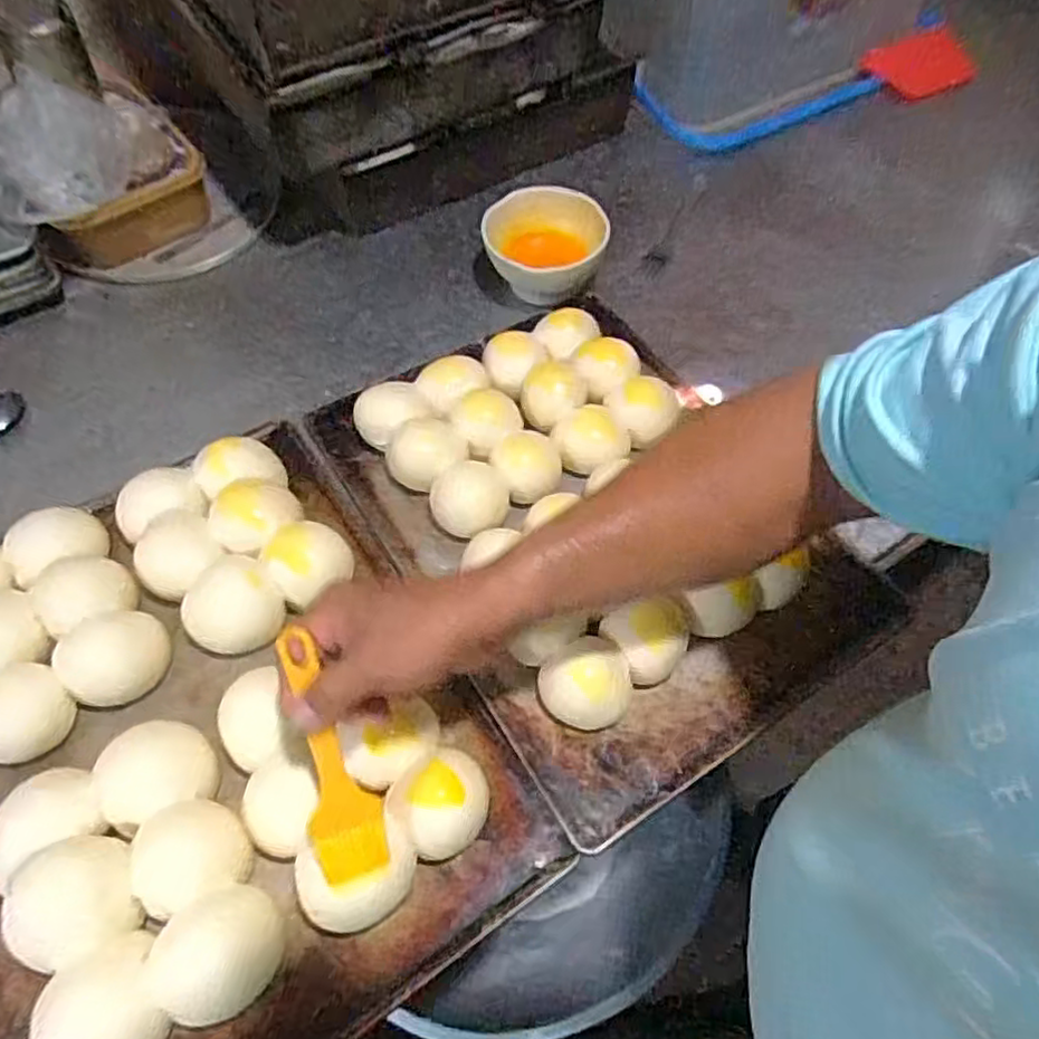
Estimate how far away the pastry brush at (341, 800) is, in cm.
42.0
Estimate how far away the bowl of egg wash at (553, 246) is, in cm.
75.6
